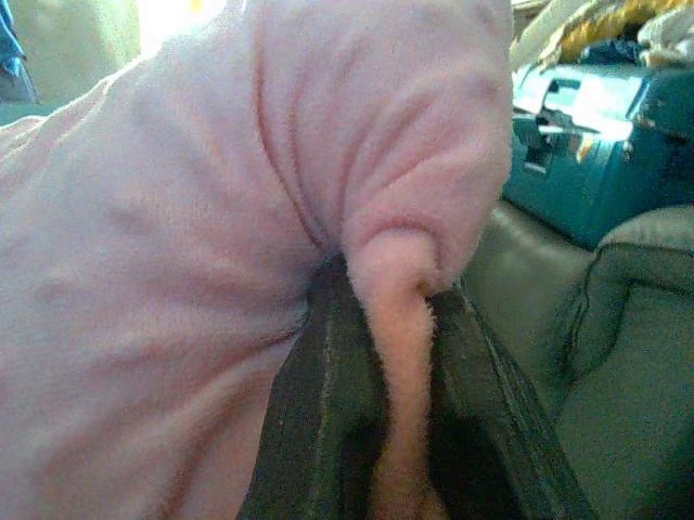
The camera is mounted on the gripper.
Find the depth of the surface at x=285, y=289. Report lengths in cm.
9.3 cm
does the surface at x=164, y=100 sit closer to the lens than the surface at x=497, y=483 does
no
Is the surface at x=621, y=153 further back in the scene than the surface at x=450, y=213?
yes
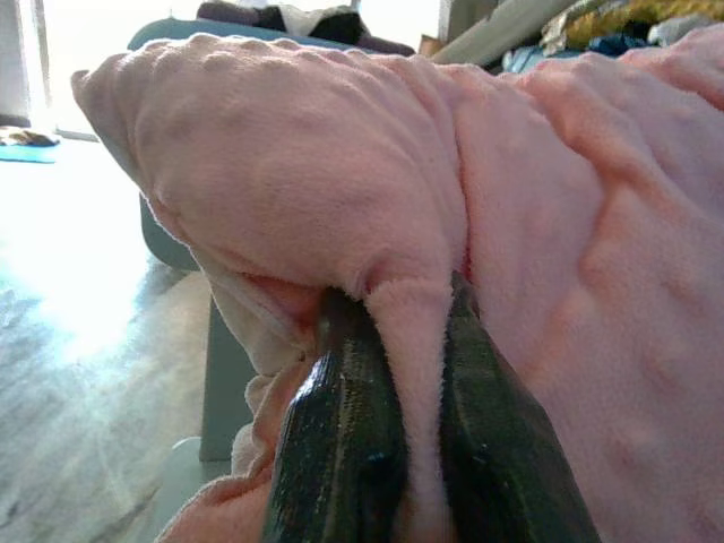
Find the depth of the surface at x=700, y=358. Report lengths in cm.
9.2 cm
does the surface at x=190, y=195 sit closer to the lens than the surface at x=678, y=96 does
yes
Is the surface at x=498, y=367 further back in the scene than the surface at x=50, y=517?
no
